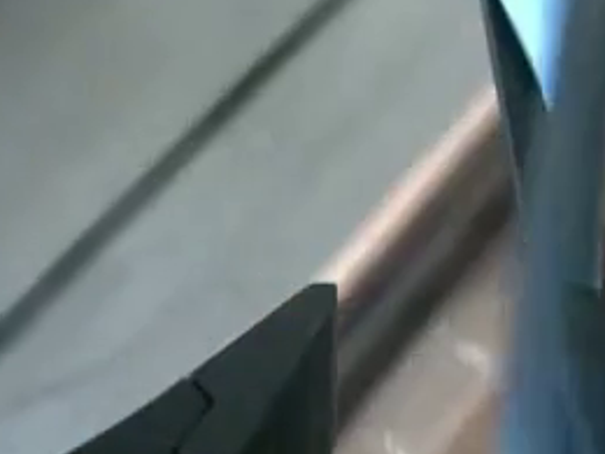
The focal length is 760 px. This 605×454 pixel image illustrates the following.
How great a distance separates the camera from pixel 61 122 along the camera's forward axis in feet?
6.386

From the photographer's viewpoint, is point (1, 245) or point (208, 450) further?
point (1, 245)

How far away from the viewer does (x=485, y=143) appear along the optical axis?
248 mm

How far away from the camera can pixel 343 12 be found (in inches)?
69.85

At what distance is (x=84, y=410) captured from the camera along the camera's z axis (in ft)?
4.685

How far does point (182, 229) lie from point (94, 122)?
484mm

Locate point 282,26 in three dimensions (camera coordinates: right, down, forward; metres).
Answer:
(-0.045, -0.489, 1.830)

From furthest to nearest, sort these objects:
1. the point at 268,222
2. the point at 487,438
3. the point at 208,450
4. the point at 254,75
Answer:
the point at 254,75
the point at 268,222
the point at 487,438
the point at 208,450

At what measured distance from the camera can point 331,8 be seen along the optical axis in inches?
70.65

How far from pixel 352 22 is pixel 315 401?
5.672 feet

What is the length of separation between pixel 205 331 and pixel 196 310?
5.6cm

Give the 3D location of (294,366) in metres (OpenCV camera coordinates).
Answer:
(-0.001, 0.014, 0.079)

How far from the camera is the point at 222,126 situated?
5.625 feet

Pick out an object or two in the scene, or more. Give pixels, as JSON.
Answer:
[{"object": "grey-blue handle", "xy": [564, 224]}]

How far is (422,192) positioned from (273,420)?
183 mm

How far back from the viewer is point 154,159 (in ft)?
5.712

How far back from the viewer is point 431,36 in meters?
1.613

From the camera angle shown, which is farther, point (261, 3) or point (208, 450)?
point (261, 3)
